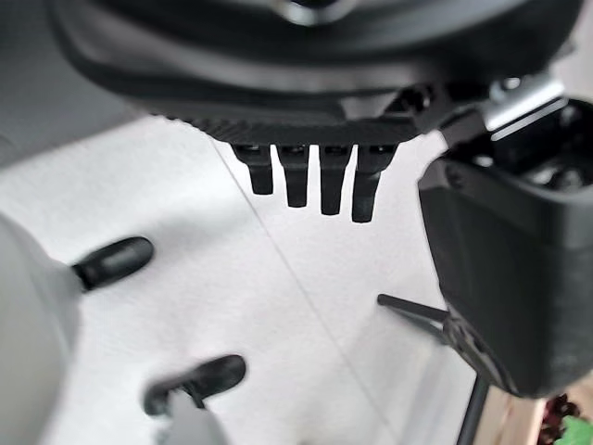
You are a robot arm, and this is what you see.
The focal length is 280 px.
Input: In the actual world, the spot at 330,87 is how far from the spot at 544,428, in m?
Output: 0.488 m
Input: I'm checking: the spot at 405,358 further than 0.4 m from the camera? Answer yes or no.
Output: yes
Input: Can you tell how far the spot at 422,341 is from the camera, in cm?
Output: 80.7 cm
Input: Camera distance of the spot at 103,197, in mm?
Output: 487 mm
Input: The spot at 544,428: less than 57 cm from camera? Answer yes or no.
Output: yes
